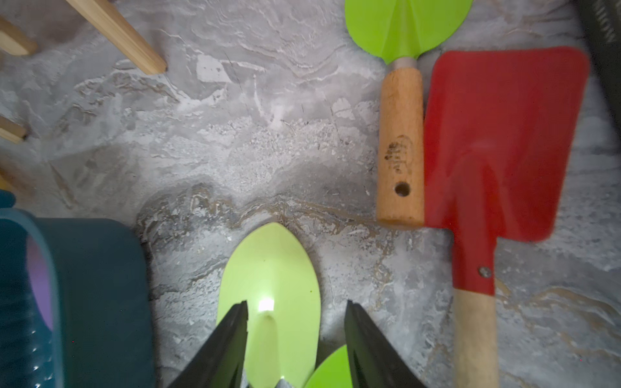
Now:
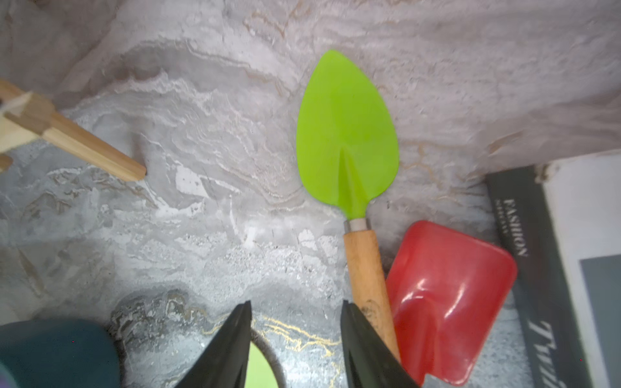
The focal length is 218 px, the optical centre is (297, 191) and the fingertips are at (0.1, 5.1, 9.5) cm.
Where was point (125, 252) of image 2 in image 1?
[148, 153]
